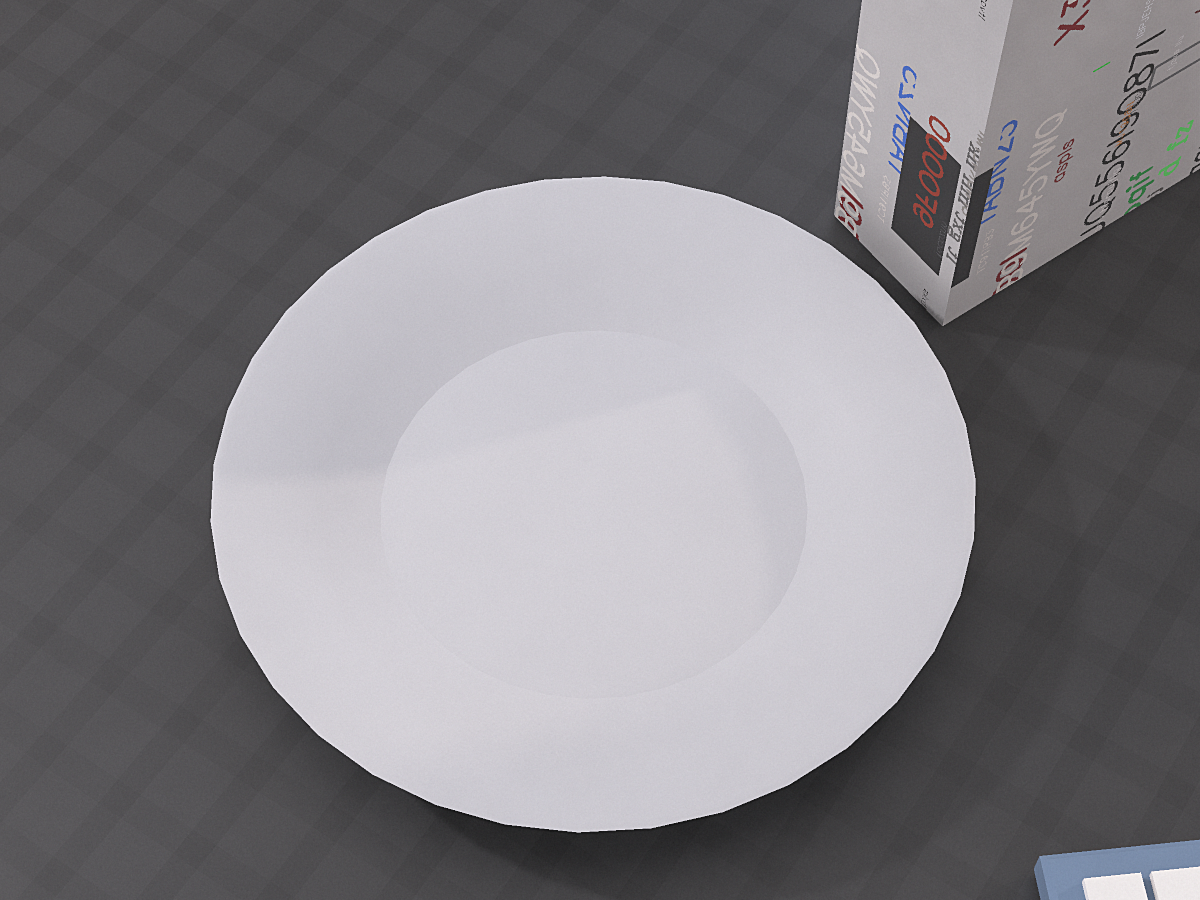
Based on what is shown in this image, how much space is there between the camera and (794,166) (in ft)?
2.392

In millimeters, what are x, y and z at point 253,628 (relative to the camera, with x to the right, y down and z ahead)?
(-102, 53, 609)

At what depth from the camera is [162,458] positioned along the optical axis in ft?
2.191

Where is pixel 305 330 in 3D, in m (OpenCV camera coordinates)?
(-0.095, -0.039, 0.668)

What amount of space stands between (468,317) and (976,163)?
0.175 meters

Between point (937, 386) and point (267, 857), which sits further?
point (937, 386)

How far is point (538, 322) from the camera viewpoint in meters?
0.688

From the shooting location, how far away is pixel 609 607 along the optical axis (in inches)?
24.89

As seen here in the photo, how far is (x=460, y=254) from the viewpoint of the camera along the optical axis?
0.689m

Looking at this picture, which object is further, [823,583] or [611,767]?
[823,583]

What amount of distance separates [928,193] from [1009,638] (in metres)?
0.142

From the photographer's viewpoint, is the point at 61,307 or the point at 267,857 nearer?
the point at 267,857

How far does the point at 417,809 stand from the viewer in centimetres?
60.2

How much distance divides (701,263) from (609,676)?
15.1 centimetres

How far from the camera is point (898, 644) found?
60.6 centimetres

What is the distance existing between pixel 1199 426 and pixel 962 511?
98 mm

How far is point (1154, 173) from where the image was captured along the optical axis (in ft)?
2.311

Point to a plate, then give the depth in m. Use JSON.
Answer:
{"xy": [593, 504], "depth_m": 0.652}
